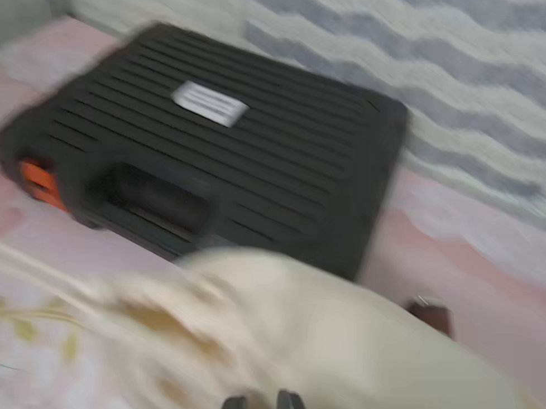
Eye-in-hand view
Can the hand, opened 9 in, get around the black case? True or false? -> False.
